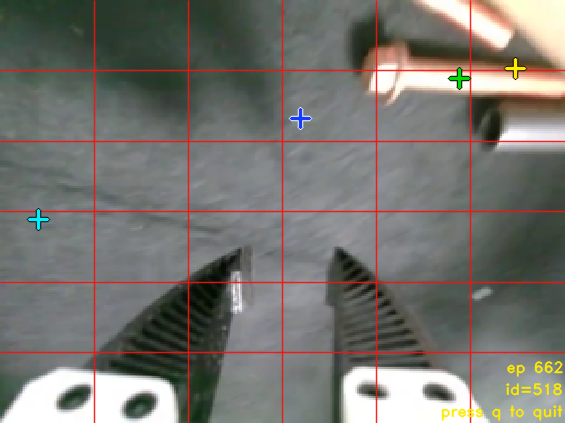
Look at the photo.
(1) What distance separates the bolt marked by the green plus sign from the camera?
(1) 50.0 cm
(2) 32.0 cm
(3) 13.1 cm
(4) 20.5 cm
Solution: 3
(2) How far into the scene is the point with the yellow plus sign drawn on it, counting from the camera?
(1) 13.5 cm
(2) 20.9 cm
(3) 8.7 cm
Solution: 1
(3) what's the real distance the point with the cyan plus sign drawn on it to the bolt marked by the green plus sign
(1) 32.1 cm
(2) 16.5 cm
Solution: 2
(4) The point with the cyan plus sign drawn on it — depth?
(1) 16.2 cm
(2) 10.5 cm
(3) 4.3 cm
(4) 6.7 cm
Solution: 1
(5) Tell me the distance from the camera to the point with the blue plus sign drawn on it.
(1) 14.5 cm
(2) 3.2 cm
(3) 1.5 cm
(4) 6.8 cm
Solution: 1
